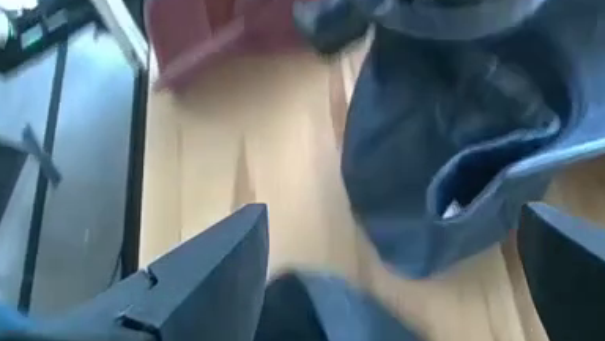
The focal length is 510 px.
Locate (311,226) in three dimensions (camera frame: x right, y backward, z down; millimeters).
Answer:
(8, -393, 42)

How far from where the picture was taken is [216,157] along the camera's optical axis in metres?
0.47

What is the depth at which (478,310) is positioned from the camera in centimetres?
30.6

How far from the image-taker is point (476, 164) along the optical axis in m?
0.28

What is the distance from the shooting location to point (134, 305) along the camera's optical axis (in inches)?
2.61

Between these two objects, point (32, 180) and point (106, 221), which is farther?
point (32, 180)

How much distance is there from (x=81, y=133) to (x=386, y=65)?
6.944 ft

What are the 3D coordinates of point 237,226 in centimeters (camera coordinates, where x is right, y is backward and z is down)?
(-1.1, -9.3, 1.0)

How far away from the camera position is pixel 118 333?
59 mm

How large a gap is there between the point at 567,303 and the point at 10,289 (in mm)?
2356

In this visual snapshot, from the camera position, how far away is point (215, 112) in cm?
49.2

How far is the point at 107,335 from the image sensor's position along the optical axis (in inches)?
2.32

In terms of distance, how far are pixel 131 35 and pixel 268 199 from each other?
27.3 centimetres

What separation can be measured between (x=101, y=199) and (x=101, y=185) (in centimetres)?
5.9

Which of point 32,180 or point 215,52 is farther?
point 32,180

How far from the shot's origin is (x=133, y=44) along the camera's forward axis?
0.57 m

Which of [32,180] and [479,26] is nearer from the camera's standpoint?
[479,26]

